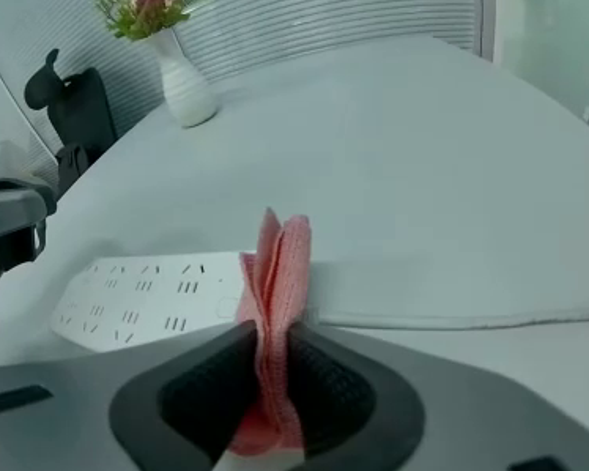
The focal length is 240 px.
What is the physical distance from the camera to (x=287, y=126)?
331 millimetres

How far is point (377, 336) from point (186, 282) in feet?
0.418

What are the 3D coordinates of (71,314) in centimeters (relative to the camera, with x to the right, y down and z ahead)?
(-19.5, 7.6, 15.9)

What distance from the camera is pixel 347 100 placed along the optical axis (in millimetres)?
348

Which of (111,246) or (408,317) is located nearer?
(408,317)

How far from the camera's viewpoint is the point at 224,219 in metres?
0.232

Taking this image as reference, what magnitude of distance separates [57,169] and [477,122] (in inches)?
79.36

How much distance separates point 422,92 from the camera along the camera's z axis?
0.311 meters

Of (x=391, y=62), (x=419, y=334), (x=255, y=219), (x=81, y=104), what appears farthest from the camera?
(x=81, y=104)

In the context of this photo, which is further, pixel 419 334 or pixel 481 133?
pixel 481 133

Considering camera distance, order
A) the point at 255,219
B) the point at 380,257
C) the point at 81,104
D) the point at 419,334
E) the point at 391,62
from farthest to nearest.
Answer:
the point at 81,104
the point at 391,62
the point at 255,219
the point at 380,257
the point at 419,334

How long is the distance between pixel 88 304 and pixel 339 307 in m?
0.203

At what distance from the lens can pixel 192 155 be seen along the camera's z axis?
13.93 inches

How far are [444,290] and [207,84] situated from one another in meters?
0.537

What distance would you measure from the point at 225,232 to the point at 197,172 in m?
0.144

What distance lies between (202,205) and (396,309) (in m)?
0.218

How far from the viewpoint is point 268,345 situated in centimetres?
10.1

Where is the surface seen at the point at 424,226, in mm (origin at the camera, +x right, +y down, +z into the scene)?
(100, -6, 173)

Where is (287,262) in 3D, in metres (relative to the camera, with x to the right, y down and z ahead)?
(-0.003, 0.012, 0.107)

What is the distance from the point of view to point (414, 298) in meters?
0.143

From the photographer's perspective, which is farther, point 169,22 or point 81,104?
point 81,104

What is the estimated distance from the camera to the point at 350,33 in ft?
2.062

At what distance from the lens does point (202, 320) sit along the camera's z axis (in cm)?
13.6
